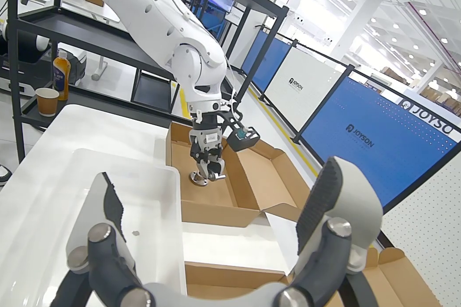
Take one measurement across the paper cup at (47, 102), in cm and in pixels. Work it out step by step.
Physical size ≈ 10.0 cm
Endpoints: (47, 88), (47, 116)
Apparent size = 116 - 88 = 28 px
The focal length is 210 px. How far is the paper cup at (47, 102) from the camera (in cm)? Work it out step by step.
Depth = focal length * physical size / apparent size = 210 * 10.0 / 28 = 75.0 cm
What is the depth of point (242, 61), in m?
3.495
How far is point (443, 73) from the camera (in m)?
4.772
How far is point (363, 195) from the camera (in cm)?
7.9
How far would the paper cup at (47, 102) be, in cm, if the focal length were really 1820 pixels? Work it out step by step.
Depth = focal length * physical size / apparent size = 1820 * 10.0 / 28 = 650.0 cm
